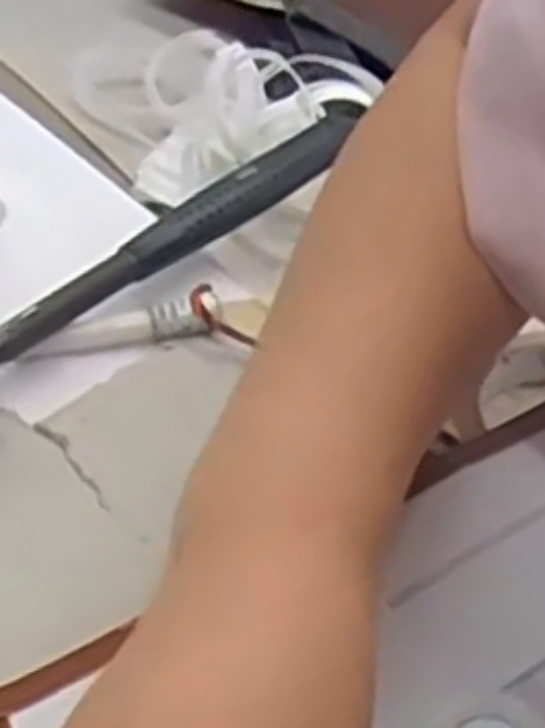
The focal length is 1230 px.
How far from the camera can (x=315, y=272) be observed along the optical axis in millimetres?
369

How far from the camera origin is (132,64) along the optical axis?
63.5 centimetres

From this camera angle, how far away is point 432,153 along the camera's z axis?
0.376 metres

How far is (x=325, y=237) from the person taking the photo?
1.234ft

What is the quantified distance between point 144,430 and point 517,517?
0.421 ft

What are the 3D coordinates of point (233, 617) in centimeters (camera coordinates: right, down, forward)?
(-0.9, 5.8, 27.9)

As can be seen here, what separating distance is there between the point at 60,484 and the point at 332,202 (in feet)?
0.427

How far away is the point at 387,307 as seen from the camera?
35.1 cm

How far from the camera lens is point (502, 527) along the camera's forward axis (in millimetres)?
388

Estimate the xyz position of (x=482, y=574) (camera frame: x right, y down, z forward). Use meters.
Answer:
(0.063, 0.064, 0.377)

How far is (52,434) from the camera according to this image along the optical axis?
42.6 centimetres

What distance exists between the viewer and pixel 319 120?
0.535m

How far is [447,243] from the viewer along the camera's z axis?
0.362 metres

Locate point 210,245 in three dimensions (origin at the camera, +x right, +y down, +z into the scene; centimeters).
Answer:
(-2.5, -4.8, 50.0)
